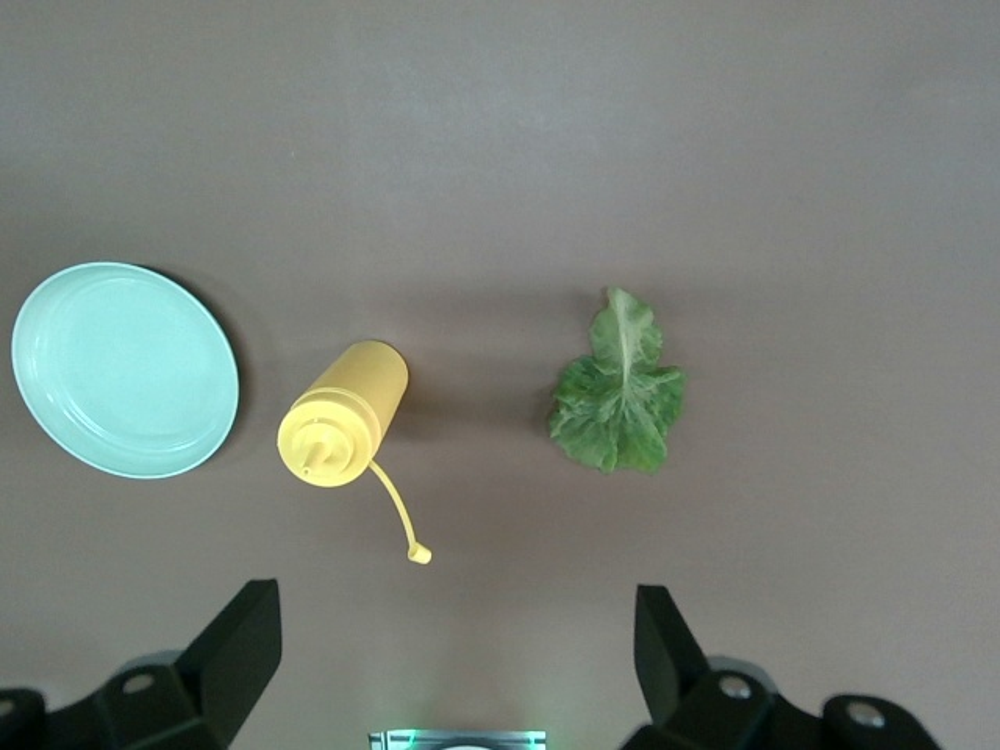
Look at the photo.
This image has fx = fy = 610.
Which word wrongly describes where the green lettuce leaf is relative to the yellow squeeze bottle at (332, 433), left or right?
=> Left.
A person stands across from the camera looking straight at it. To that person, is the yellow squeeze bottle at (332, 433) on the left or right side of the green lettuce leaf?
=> Right.
